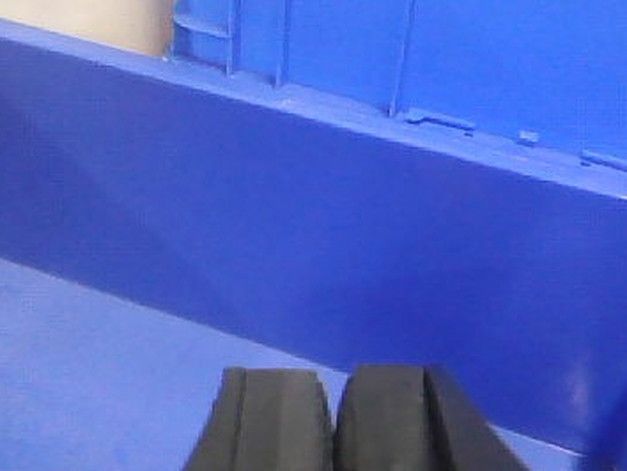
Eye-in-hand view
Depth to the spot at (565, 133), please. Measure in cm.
42.1
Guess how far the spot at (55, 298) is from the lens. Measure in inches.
22.1
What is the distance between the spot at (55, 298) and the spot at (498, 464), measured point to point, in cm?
50.5
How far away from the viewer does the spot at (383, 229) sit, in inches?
18.1
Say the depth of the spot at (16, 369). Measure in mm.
515
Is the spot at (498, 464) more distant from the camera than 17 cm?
Nope.
